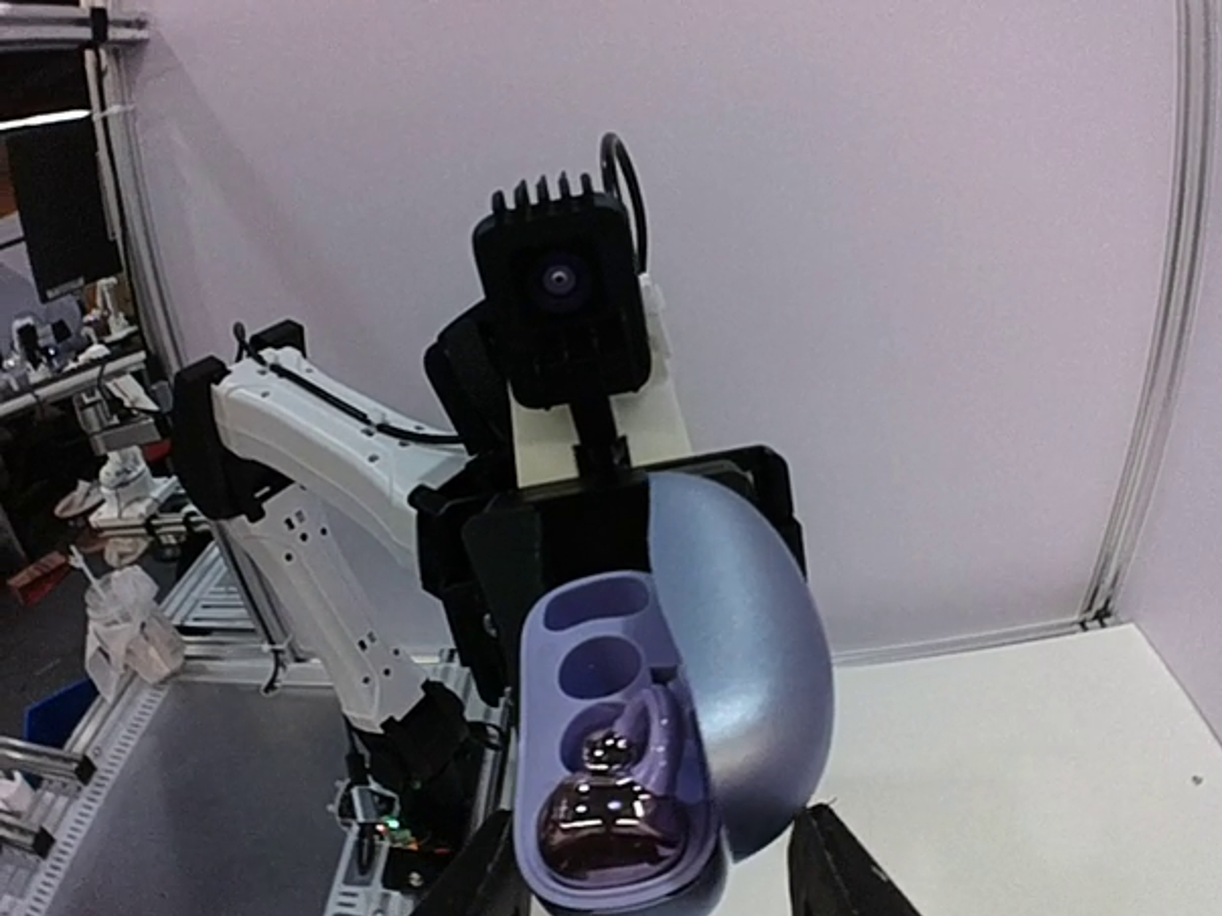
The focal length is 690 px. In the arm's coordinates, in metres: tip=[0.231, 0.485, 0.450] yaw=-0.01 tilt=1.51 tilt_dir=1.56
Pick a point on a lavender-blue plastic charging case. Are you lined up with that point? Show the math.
Lavender-blue plastic charging case: at (722, 629)
Where the gripper would land if it went straight down: (659, 840)
Error right in the image ≈ 0.011 m
Error up in the image ≈ 0.003 m
Image right, in the arm's axes = (cos(yaw), sin(yaw)) = (cos(-0.01), sin(-0.01)) = (1.000, -0.010)
Image up, in the arm's axes = (-sin(yaw), cos(yaw)) = (0.010, 1.000)
Move = error right × image right + error up × image up = 0.011 × (1.000, -0.010) + 0.003 × (0.010, 1.000) = (0.011, 0.003) m
Goal = tip + move = (0.231, 0.485) + (0.011, 0.003) = (0.242, 0.488) m
Distance to move = √(0.011² + 0.003²) = 0.011 m
Lined up (within 0.02 m)? 0.011 < 0.02, so yes
